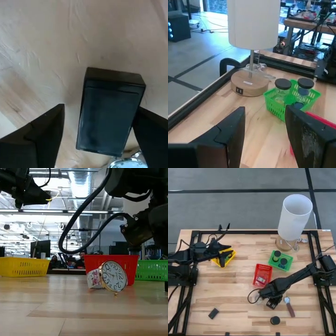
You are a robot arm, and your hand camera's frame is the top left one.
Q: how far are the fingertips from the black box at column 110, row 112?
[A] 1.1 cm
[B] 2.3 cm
[B]
